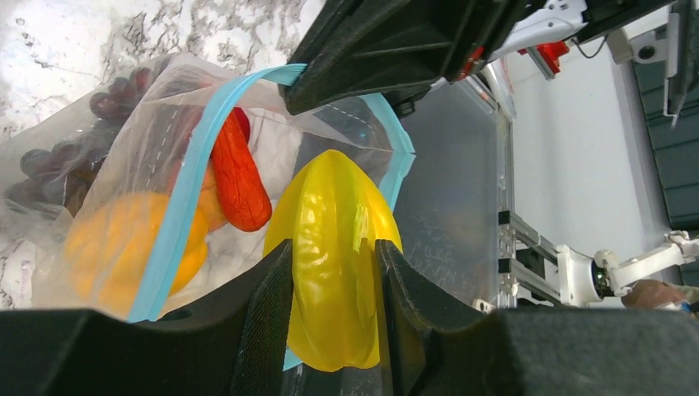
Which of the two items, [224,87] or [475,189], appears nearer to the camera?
[224,87]

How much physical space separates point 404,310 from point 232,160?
0.769 feet

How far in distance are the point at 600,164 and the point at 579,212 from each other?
1.024ft

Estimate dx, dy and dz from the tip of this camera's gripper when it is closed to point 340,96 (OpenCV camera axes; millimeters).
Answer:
(1, -70, 24)

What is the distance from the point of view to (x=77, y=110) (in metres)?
0.291

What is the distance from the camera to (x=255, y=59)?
17.25 inches

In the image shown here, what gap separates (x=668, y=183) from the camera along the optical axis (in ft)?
6.042

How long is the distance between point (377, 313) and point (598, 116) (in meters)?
2.576

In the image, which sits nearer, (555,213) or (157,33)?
(157,33)

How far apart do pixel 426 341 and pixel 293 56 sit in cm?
13.9

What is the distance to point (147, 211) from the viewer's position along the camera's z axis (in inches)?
8.31

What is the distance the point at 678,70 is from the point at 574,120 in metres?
2.003

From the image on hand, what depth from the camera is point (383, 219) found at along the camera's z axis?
0.513ft

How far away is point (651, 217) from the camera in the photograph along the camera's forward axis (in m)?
1.831

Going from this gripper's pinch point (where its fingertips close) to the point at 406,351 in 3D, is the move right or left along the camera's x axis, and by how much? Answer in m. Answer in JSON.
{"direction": "right", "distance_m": 0.019}

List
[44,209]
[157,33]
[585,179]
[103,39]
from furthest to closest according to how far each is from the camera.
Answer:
[585,179]
[157,33]
[103,39]
[44,209]

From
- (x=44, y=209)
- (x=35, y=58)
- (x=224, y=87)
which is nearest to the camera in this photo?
(x=224, y=87)

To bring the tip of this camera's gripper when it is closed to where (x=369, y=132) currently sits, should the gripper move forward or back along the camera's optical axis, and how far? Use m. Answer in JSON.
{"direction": "forward", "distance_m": 0.067}

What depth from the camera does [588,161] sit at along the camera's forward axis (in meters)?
2.100

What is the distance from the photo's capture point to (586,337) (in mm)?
32

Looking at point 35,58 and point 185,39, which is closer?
point 35,58

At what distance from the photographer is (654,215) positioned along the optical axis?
1824mm

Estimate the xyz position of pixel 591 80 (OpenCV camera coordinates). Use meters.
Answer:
(1.531, -0.783, 2.265)

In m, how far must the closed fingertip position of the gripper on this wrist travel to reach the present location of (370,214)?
0.020

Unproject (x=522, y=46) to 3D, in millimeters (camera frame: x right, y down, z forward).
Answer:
(203, -187, 425)

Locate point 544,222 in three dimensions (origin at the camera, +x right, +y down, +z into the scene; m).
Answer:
(1.151, 0.118, 2.130)
